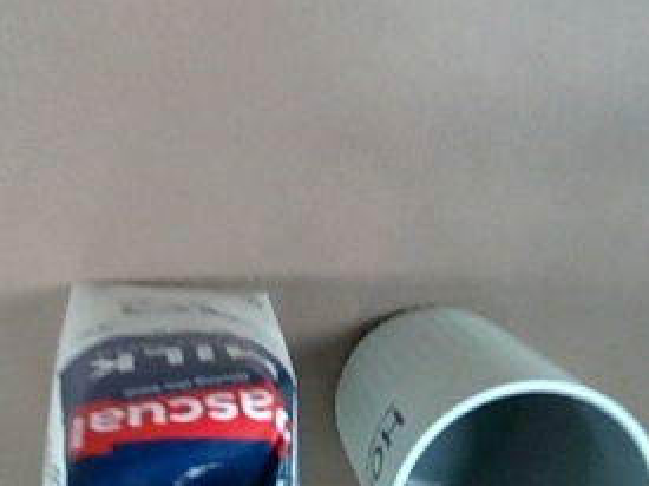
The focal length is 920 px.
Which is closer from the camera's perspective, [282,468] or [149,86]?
[282,468]

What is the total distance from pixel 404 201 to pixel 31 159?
0.142 m

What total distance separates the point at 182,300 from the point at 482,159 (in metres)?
0.126

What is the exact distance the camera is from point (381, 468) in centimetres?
28.8

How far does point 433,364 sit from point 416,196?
7.7cm

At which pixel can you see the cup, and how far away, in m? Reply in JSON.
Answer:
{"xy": [510, 475], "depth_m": 0.360}

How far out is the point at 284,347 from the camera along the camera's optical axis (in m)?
0.352

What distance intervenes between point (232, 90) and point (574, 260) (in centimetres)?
14.9

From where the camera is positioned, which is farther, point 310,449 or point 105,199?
point 310,449

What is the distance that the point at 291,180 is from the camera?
34.8cm

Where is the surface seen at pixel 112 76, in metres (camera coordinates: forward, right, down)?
(0.329, -0.078, -0.061)

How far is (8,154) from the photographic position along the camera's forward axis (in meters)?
0.327

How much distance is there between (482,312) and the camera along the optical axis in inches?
14.61

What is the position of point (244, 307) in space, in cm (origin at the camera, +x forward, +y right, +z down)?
(34.6, -3.1, 2.4)

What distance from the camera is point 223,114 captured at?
1.111 ft

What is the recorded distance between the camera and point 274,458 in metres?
0.200

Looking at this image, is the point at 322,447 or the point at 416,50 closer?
the point at 416,50

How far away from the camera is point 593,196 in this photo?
37.0 cm
